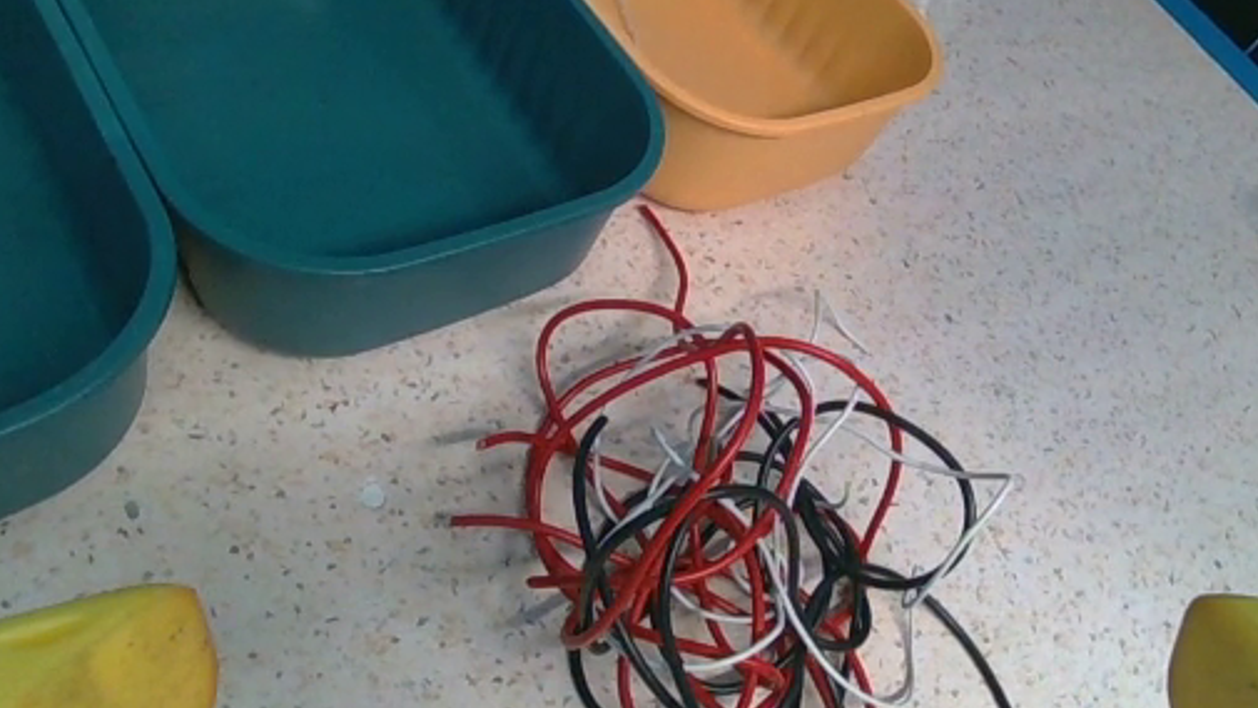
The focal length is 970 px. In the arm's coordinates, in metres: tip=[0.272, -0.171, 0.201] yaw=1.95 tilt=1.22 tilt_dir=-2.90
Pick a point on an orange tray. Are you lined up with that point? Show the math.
Orange tray: pixel (838, 68)
Where the gripper would land if lowered straight down: below the image
Offset right in the image ~ 0.135 m
Offset up in the image ~ 0.360 m
Image right, in the arm's axes = (cos(yaw), sin(yaw)) = (cos(1.95), sin(1.95)) = (-0.370, 0.929)
Image up, in the arm's axes = (-sin(yaw), cos(yaw)) = (-0.929, -0.370)
Move = offset right * image right + offset up * image up = 0.135 * (-0.370, 0.929) + 0.360 * (-0.929, -0.370) = (-0.384, -0.008) m
Target = tip + move = (0.272, -0.171) + (-0.384, -0.008) = (-0.112, -0.179) m
Length of the move = sqrt((-0.384)**2 + (-0.008)**2) = 0.384 m
Lined up (within 0.02 m)? 0.384 >= 0.02, so no
